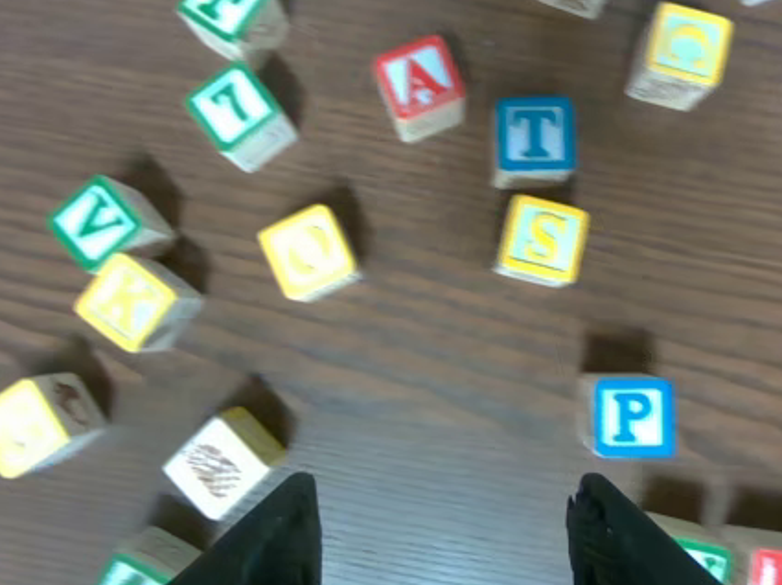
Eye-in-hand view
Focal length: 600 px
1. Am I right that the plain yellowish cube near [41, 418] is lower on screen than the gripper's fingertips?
no
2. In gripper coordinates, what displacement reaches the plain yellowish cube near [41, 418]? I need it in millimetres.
left by 158mm, down by 75mm, forward by 119mm
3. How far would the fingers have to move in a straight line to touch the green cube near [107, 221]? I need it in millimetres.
207mm
